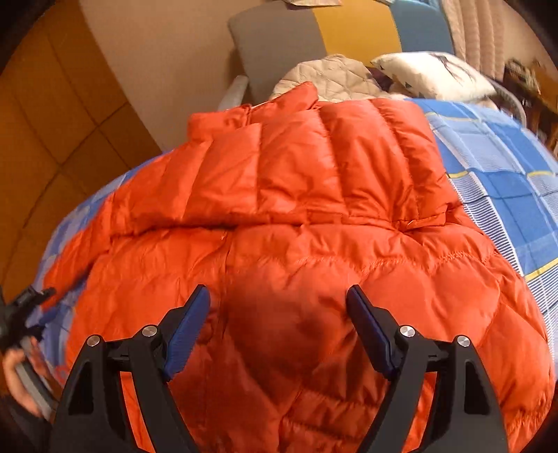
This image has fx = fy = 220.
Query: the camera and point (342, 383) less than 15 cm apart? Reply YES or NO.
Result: YES
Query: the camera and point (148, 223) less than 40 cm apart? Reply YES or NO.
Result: YES
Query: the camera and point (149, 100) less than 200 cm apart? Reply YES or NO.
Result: YES
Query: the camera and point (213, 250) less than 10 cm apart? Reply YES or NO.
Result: NO
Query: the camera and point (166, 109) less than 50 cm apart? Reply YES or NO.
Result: NO
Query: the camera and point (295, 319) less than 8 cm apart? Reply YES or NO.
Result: NO
